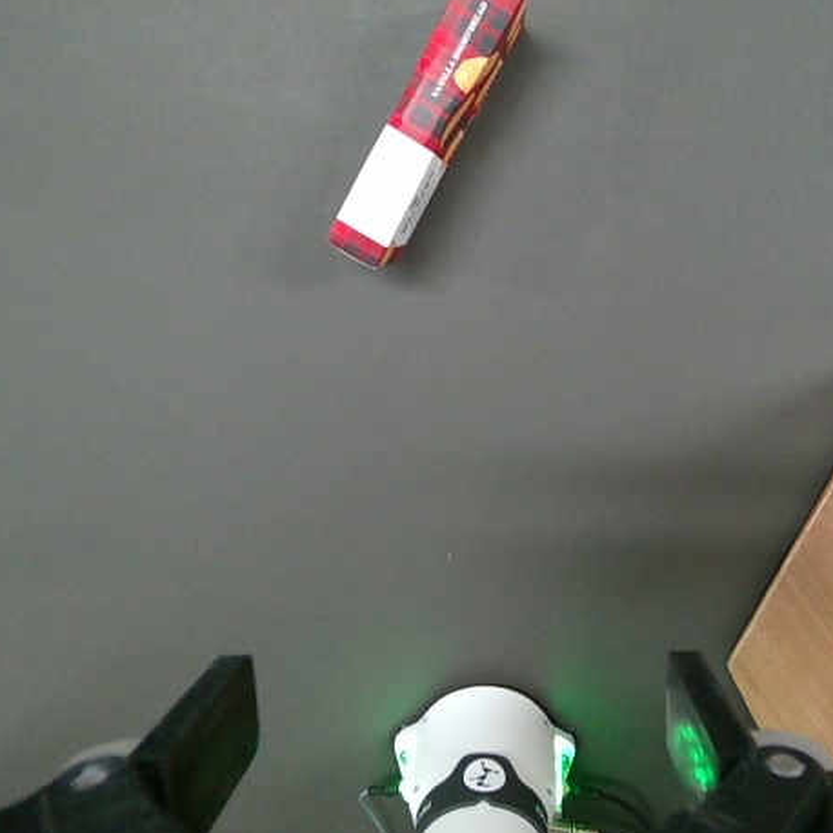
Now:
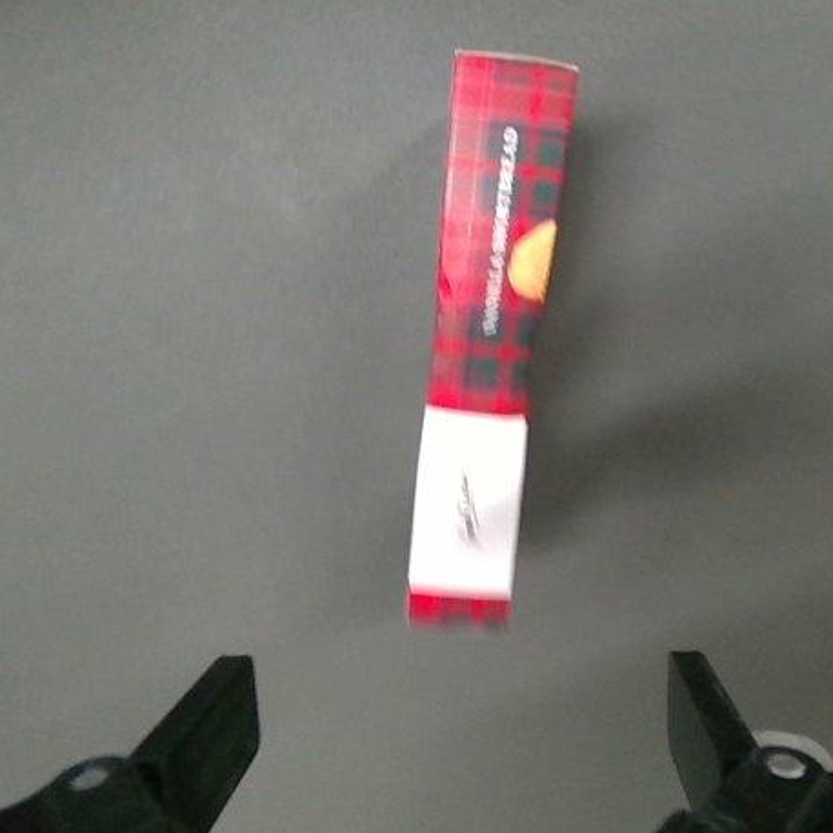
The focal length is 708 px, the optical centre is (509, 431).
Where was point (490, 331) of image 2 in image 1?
[434, 96]
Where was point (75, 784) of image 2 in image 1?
on the gripper
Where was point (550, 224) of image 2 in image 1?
[484, 58]
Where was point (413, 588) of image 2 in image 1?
[339, 220]
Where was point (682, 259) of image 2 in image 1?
[563, 144]
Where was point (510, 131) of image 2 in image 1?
[483, 3]
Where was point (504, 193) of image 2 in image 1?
[469, 32]
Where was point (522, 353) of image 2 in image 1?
[447, 116]
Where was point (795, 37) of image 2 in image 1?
[667, 49]
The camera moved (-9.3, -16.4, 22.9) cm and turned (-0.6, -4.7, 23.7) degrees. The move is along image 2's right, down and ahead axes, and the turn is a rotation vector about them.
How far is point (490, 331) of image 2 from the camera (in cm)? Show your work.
Match in image 1: (434, 96)
Lens distortion: small
Corrected for the turn = (434, 96) rotated by (0.6, 4.7, -23.7) degrees = (362, 138)
Shift in y = 138 − 331 = -193 px
Pixels from centre = 138 − 431 = -293 px
Depth = (focal length × move down − pixels from centre × move ahead) ÷ shift = (708 × (-16.4) − (-293) × 22.9) ÷ (-193) = (-11611.2 − (-6709.7)) ÷ (-193) = -4901.5 ÷ (-193) = 25.4 cm
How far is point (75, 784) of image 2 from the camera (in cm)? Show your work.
Match in image 1: it moves with the camera, so can't triangulate
Depth ≈ 10.2 cm
